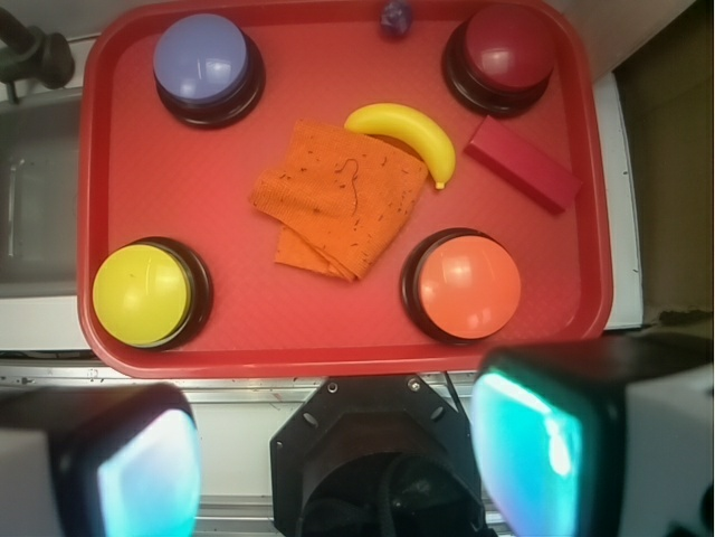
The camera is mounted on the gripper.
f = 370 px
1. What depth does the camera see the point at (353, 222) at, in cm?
~26.9 cm
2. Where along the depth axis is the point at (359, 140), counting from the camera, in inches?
~11.0 in
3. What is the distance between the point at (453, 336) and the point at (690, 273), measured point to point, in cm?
~19.7 cm
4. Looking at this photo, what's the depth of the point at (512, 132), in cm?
~28.4 cm
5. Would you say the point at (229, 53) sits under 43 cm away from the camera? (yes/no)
yes
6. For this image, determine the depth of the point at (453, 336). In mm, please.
~264 mm
